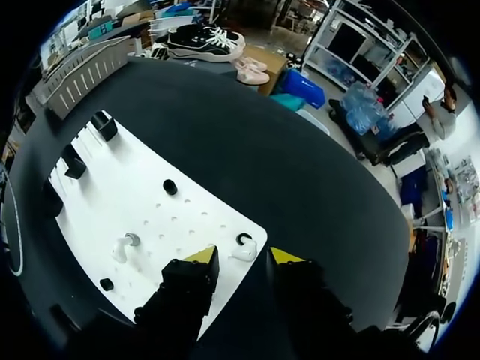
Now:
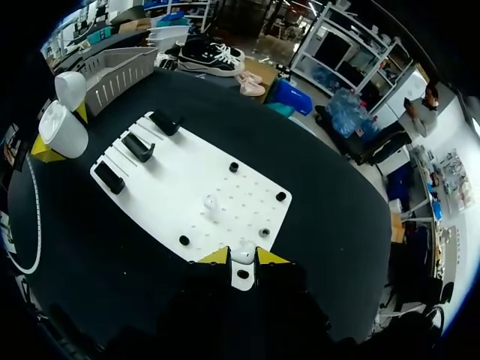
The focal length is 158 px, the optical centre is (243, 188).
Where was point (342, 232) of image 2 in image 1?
[345, 280]
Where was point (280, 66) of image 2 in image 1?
[291, 55]
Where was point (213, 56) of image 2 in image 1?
[204, 40]
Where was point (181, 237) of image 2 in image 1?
[105, 280]
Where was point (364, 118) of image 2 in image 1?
[381, 115]
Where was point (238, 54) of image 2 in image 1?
[236, 38]
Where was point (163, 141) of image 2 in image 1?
[102, 149]
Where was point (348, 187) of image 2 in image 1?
[365, 209]
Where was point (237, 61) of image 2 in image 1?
[233, 44]
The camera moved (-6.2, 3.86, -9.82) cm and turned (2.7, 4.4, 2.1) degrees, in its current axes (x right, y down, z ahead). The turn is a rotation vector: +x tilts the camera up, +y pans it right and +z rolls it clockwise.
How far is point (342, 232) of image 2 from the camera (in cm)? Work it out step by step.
Match in image 1: (345, 280)
Lens distortion: too large to triangulate
Estimated depth ~ 24.9 cm
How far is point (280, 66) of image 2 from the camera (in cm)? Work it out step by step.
Match in image 1: (291, 55)
Lens distortion: too large to triangulate
Estimated depth ~ 118.2 cm
